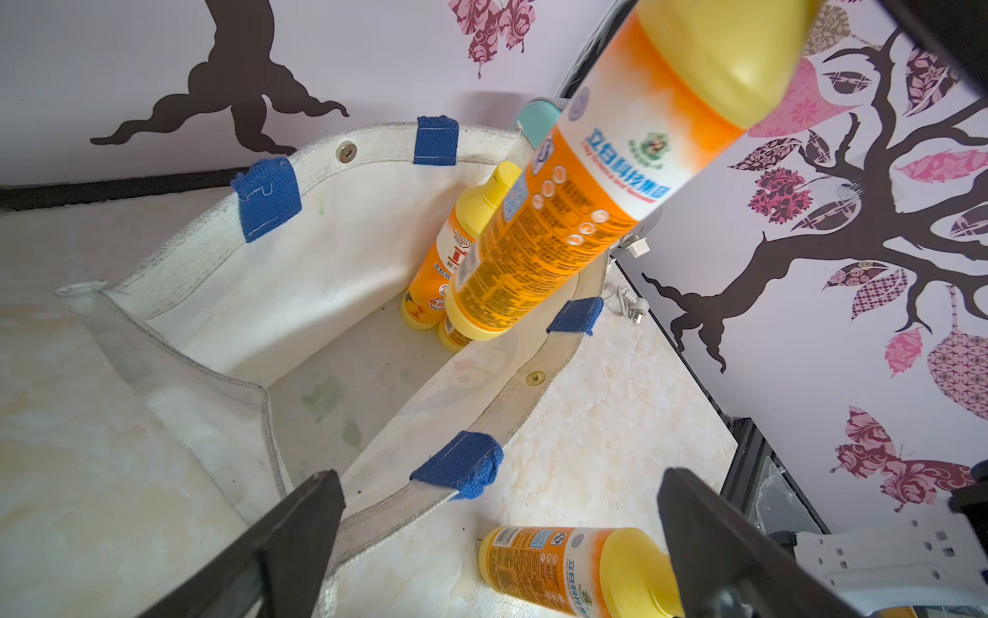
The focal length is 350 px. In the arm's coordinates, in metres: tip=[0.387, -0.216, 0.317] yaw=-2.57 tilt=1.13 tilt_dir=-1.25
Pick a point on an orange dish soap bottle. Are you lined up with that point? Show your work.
Orange dish soap bottle: at (423, 305)
Going straight down, the gripper lands at: (414, 513)
Error right in the picture ≈ 0.032 m
Error up in the picture ≈ 0.207 m
Picture right, in the arm's axes = (cos(yaw), sin(yaw)) = (cos(-2.57), sin(-2.57)) = (-0.841, -0.541)
Picture up, in the arm's axes = (-sin(yaw), cos(yaw)) = (0.541, -0.841)
Move = error right * picture right + error up * picture up = 0.032 * (-0.841, -0.541) + 0.207 * (0.541, -0.841) = (0.085, -0.191) m
Goal = tip + move = (0.387, -0.216) + (0.085, -0.191) = (0.472, -0.407) m
Distance to move = sqrt(0.085^2 + (-0.191)^2) = 0.209 m
Lined up (within 0.02 m)? 0.209 >= 0.02, so no
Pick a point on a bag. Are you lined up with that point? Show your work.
Bag: at (262, 344)
Going straight down, the gripper lands at: (414, 513)
Error right in the picture ≈ -0.102 m
Error up in the picture ≈ 0.119 m
Picture right, in the arm's axes = (cos(yaw), sin(yaw)) = (cos(-2.57), sin(-2.57)) = (-0.841, -0.541)
Picture up, in the arm's axes = (-sin(yaw), cos(yaw)) = (0.541, -0.841)
Move = error right * picture right + error up * picture up = -0.102 * (-0.841, -0.541) + 0.119 * (0.541, -0.841) = (0.150, -0.045) m
Goal = tip + move = (0.387, -0.216) + (0.150, -0.045) = (0.537, -0.261) m
Distance to move = sqrt(0.150^2 + (-0.045)^2) = 0.157 m
Lined up (within 0.02 m)? 0.157 >= 0.02, so no
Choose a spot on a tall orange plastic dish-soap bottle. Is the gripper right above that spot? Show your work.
Tall orange plastic dish-soap bottle: at (691, 73)
Going straight down, the gripper lands at: (414, 513)
Error right in the picture ≈ 0.022 m
Error up in the picture ≈ 0.093 m
Picture right, in the arm's axes = (cos(yaw), sin(yaw)) = (cos(-2.57), sin(-2.57)) = (-0.841, -0.541)
Picture up, in the arm's axes = (-sin(yaw), cos(yaw)) = (0.541, -0.841)
Move = error right * picture right + error up * picture up = 0.022 * (-0.841, -0.541) + 0.093 * (0.541, -0.841) = (0.032, -0.090) m
Goal = tip + move = (0.387, -0.216) + (0.032, -0.090) = (0.419, -0.306) m
Distance to move = sqrt(0.032^2 + (-0.090)^2) = 0.096 m
Lined up (within 0.02 m)? 0.096 >= 0.02, so no
